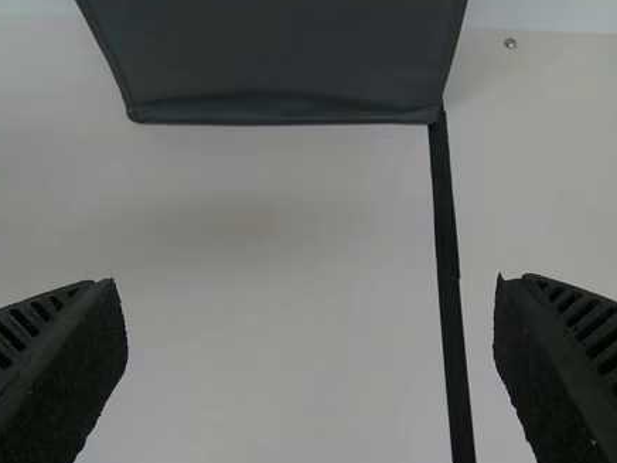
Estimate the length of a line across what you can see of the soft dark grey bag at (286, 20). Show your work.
Physical size ≈ 28.9 cm
Edge pixels: (88, 20), (460, 20)
Size in the image = 460 - 88 = 372 px
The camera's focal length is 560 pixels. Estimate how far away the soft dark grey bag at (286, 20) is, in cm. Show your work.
Distance = focal length × physical size / size in the image = 560 × 28.9 / 372 = 43.5 cm
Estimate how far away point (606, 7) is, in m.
0.574
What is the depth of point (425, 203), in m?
0.502
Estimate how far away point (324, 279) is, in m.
0.467
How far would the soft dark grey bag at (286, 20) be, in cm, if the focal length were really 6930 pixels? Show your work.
Distance = focal length × physical size / size in the image = 6930 × 28.9 / 372 = 538.4 cm
